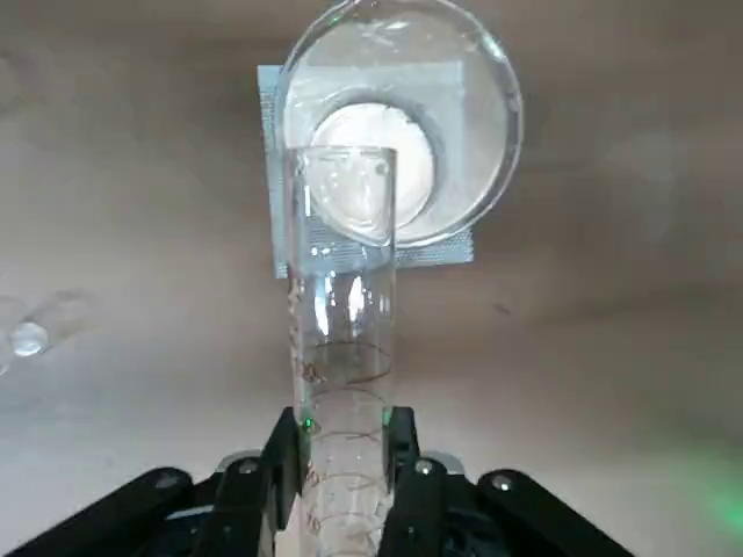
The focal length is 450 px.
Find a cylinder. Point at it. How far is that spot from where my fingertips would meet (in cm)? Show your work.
Where the fingertips would meet: pixel (349, 431), depth ≈ 15.6 cm
Cylinder: pixel (339, 188), depth ≈ 11.6 cm
Ahead = object depth − fingertip depth = 11.6 − 15.6 = -4.0 cm
Right of the fingertips ≈ -0.1 cm
Down from the fingertips ≈ -7.6 cm
Straight-line distance = √(ahead² + right² + down²) = √((-4.0)² + (-0.1)² + (-7.6)²) = 8.6 cm
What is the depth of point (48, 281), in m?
0.39
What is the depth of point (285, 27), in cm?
38.6
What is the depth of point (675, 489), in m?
0.47
